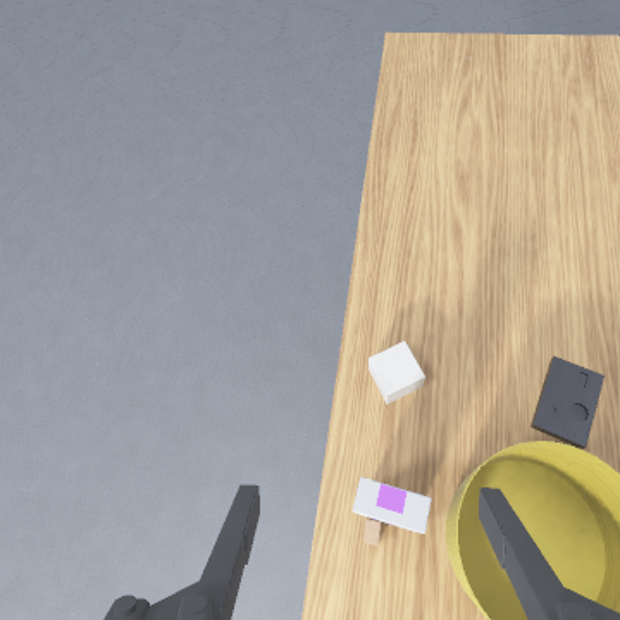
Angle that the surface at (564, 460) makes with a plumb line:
2 deg
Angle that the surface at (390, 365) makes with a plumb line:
90 deg
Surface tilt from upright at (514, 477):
90 deg
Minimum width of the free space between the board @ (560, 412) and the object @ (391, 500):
148 mm
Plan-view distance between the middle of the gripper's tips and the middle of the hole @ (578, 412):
238 mm
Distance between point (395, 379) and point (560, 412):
177 mm
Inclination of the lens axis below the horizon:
67 deg
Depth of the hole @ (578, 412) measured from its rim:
6 mm
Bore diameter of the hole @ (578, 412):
19 mm
